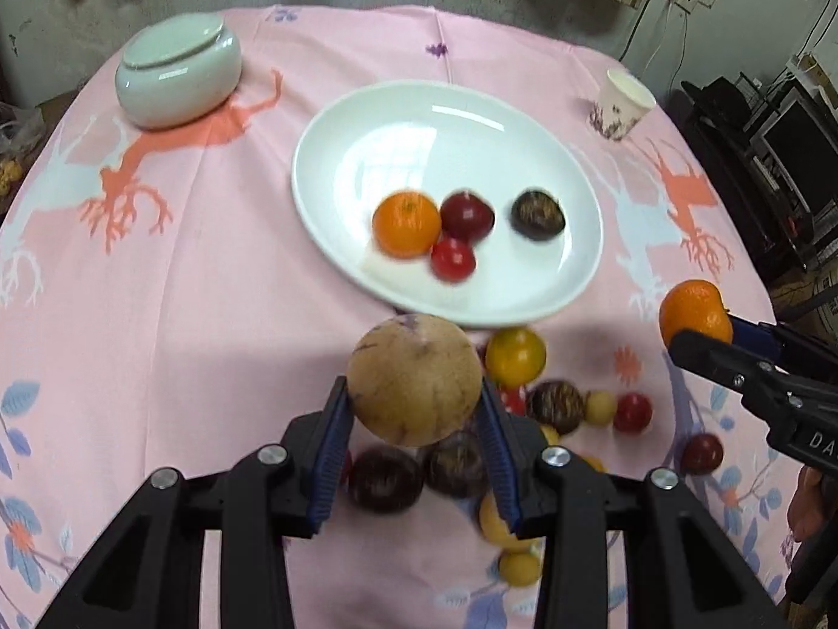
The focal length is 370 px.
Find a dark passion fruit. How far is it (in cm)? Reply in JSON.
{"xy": [537, 215], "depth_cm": 27.6}
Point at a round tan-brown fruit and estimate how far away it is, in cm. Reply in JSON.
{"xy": [414, 379], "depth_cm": 10.2}
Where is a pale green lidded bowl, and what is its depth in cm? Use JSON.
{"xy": [179, 69], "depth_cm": 23.9}
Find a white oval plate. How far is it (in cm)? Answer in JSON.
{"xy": [389, 148], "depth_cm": 31.0}
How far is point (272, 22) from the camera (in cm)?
38.1
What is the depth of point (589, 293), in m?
0.29
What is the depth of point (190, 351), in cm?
20.4
